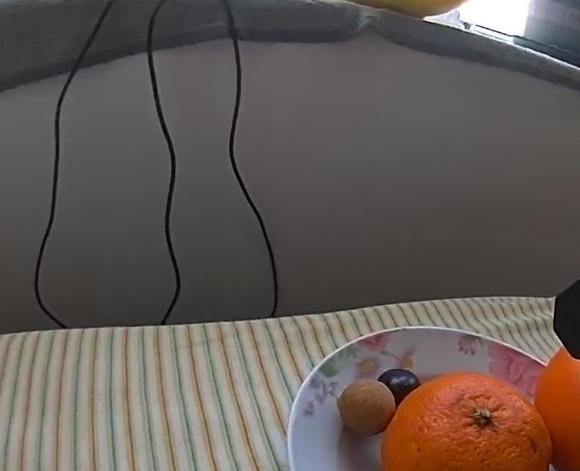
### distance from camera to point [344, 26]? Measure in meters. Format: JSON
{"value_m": 0.400}

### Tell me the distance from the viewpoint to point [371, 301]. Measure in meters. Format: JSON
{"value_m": 0.553}

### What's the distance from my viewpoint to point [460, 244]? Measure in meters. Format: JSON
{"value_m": 0.538}

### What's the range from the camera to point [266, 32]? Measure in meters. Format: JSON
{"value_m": 0.388}

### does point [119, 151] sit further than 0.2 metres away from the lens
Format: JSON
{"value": true}

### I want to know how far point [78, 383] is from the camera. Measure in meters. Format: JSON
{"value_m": 0.244}

